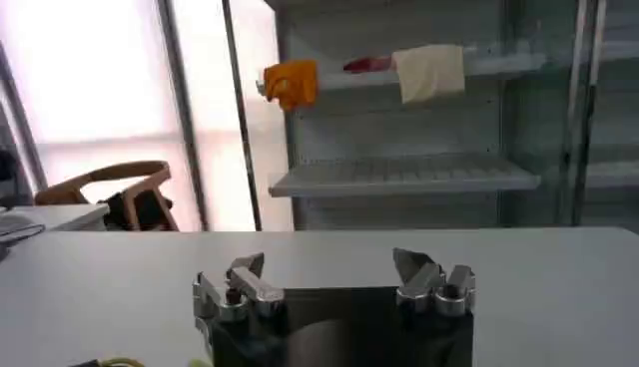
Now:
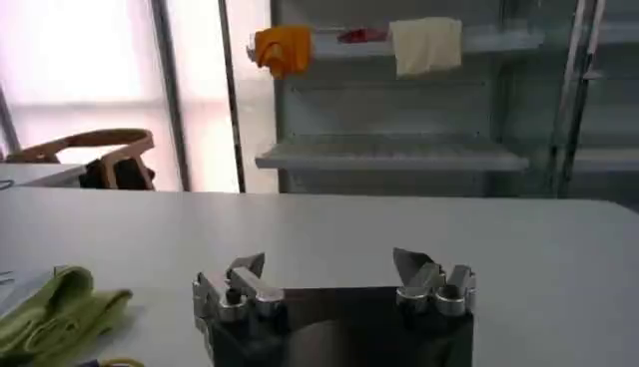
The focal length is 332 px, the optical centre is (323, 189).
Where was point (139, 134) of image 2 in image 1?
[156, 166]
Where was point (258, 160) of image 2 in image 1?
[271, 189]
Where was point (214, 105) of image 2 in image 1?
[227, 135]
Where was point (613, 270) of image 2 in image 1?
[626, 307]
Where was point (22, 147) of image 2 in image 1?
[49, 183]
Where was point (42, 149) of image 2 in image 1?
[68, 184]
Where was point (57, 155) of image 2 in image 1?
[81, 190]
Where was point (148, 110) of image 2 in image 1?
[164, 142]
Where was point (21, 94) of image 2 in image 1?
[48, 134]
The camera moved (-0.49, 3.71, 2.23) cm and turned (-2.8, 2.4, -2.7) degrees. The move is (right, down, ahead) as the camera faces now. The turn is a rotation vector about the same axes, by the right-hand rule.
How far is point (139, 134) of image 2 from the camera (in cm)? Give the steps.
In image 1: (156, 166)
Lens distortion: small
Without the rotation = (156, 166) rotated by (2.8, -2.4, 2.7) degrees = (139, 141)
Parallax in y = 141 − 134 = 7 px, too small to triangulate
Depth ≈ 182.7 cm
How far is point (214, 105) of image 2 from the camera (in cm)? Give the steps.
In image 1: (227, 135)
Lens distortion: small
Without the rotation = (227, 135) rotated by (2.8, -2.4, 2.7) degrees = (214, 112)
Parallax in y = 112 − 105 = 7 px, too small to triangulate
Depth ≈ 179.5 cm
